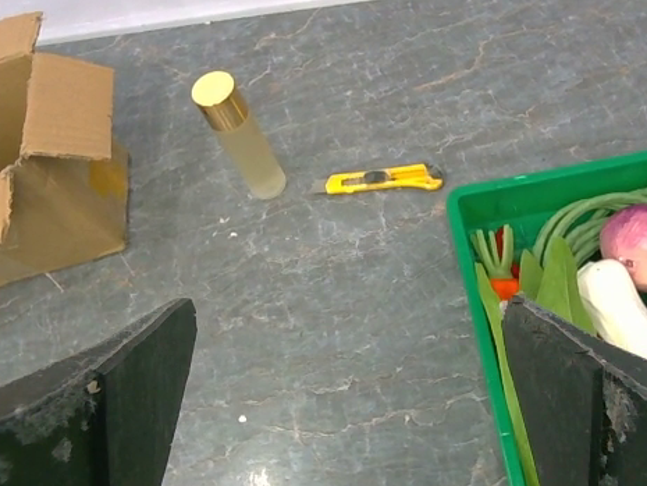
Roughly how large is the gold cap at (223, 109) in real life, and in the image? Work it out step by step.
Actual size ≈ 5.4 cm
Opposite edges: (205, 74), (233, 128)
Size in pixels = √((233 − 205)² + (128 − 74)²) = 61 px
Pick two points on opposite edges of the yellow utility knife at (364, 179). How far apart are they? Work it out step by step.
Actual size ≈ 14.0 cm
Opposite edges: (318, 181), (442, 176)
Size in pixels = √((442 − 318)² + (181 − 176)²) = 124 px
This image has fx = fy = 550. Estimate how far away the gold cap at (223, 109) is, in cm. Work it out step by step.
Depth = focal length × actual size / size in pixels = 550 × 5.4 / 61 = 48.7 cm
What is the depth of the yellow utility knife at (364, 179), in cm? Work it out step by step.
Depth = focal length × actual size / size in pixels = 550 × 14.0 / 124 = 62.1 cm
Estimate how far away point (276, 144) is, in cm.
65.8
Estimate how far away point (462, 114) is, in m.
0.628
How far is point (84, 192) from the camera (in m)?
0.560
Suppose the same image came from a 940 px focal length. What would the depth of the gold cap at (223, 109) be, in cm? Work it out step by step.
Depth = focal length × actual size / size in pixels = 940 × 5.4 / 61 = 83.2 cm
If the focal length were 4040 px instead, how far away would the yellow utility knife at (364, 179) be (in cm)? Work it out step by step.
Depth = focal length × actual size / size in pixels = 4040 × 14.0 / 124 = 456.1 cm
